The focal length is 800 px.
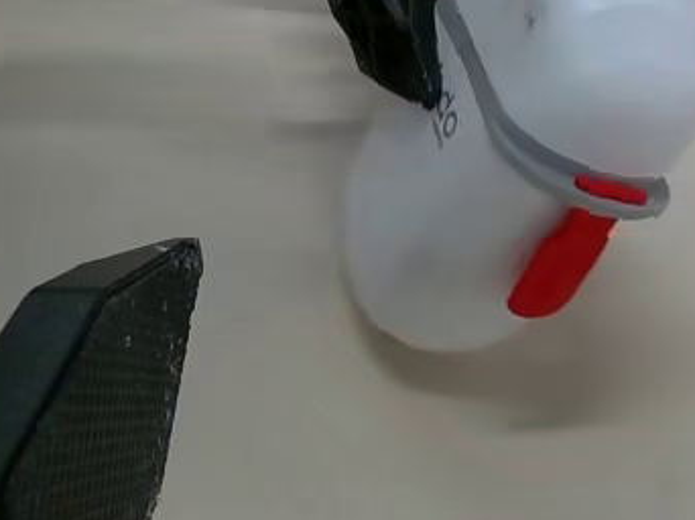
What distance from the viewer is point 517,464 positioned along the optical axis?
7.57 inches

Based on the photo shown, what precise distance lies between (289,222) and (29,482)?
0.610 feet

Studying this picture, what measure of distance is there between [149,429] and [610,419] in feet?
0.479

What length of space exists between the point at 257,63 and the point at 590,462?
0.642 ft

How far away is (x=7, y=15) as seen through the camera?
319 mm

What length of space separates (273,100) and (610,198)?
0.550 ft

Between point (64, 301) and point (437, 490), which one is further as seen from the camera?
point (437, 490)

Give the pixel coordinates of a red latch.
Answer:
(565, 263)

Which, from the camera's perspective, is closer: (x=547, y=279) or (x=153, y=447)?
(x=153, y=447)

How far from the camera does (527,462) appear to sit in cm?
19.2

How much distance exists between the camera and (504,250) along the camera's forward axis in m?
0.169

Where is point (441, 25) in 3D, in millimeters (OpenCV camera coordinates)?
(22, -54, 179)

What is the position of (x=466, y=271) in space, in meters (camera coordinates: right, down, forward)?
(0.027, 0.002, 0.175)

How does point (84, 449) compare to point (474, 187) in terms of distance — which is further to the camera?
point (474, 187)

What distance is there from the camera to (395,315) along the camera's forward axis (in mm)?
190

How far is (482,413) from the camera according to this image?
0.661 feet

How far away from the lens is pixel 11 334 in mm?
72

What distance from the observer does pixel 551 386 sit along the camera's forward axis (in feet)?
0.680
